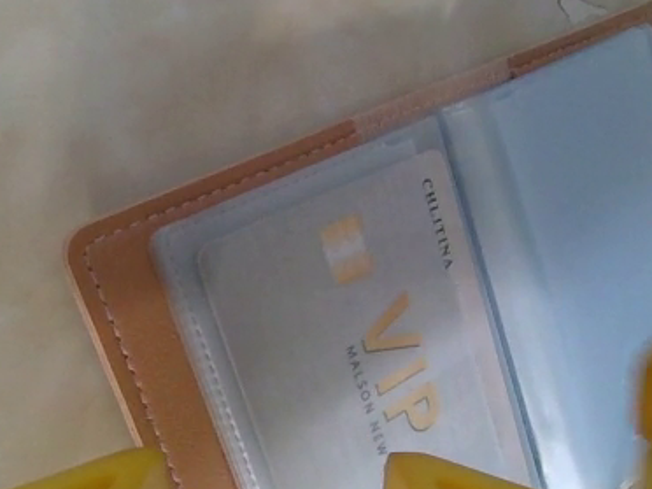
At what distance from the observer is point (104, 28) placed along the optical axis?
0.356ft

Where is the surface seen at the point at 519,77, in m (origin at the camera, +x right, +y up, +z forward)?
(0.041, 0.035, 0.150)

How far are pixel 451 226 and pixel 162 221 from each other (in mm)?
57

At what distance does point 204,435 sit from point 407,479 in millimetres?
43

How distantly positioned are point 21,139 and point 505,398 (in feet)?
0.343

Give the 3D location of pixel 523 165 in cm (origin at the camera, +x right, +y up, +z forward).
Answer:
(4.1, 1.6, 14.6)

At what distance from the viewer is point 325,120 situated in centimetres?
13.1

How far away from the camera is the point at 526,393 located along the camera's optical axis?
0.147m

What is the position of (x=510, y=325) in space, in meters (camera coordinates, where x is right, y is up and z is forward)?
(0.038, -0.016, 0.145)

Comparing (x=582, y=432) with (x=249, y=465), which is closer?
(x=249, y=465)

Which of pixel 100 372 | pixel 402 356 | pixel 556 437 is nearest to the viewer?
pixel 100 372

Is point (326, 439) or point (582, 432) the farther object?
point (582, 432)

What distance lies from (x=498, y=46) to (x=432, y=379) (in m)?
0.074

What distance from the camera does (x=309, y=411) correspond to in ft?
0.395

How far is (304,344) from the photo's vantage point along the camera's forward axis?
0.120m

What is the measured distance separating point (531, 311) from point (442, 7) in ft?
0.217

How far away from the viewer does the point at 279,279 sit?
0.117 metres

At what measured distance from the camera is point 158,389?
110 millimetres

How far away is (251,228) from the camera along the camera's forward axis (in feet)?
0.374

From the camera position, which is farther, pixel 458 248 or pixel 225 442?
pixel 458 248

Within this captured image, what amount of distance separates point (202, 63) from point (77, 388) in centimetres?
5.8

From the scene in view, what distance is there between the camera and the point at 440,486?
8.1cm

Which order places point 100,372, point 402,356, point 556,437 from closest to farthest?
point 100,372
point 402,356
point 556,437
